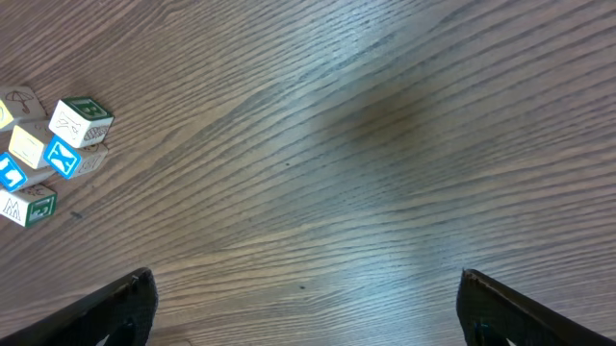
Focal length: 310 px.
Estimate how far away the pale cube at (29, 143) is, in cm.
27.4
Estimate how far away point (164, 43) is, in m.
0.249
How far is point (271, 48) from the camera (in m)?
0.235
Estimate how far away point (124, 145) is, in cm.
28.6
